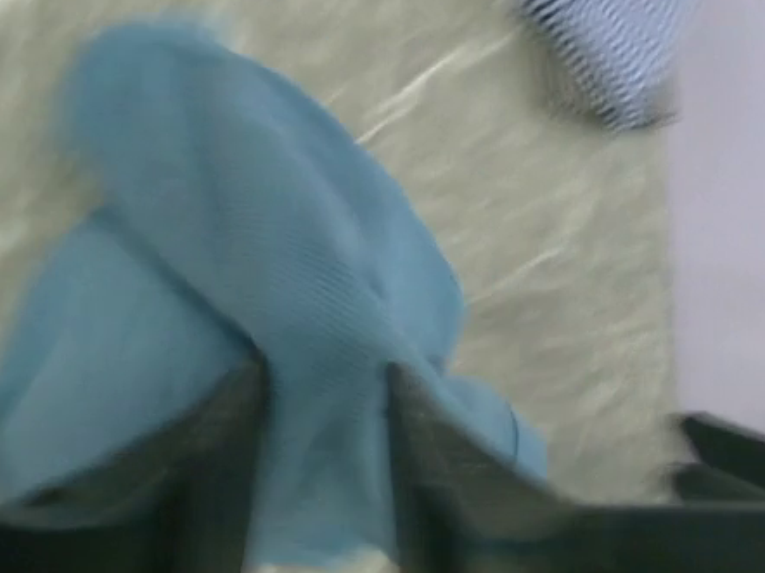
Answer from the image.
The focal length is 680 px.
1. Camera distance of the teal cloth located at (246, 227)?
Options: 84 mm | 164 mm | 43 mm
164 mm
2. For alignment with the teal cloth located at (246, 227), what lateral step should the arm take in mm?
20 mm to the left
